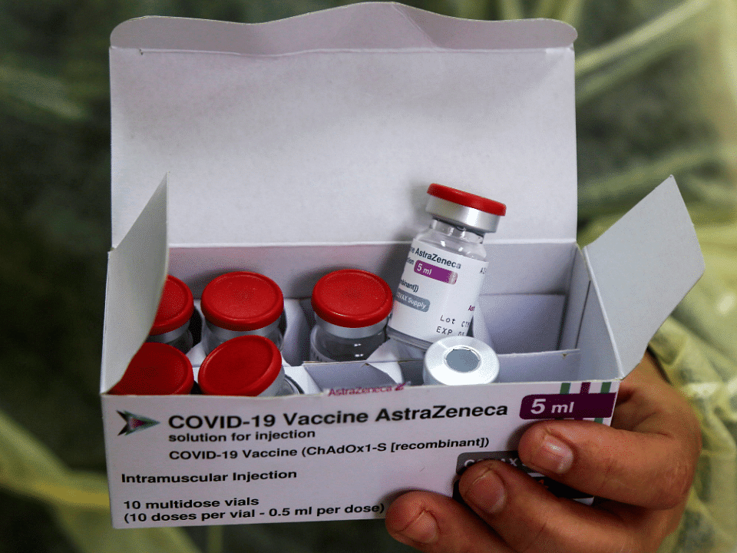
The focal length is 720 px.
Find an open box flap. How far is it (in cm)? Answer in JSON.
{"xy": [133, 289], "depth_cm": 15.8}
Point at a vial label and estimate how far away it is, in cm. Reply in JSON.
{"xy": [437, 293], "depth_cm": 18.9}
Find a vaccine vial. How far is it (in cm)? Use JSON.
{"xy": [444, 269], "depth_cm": 18.8}
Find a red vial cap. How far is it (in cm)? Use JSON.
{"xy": [156, 372], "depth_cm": 16.8}
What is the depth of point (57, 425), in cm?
26.7
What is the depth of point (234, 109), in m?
0.199
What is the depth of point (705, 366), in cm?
23.2
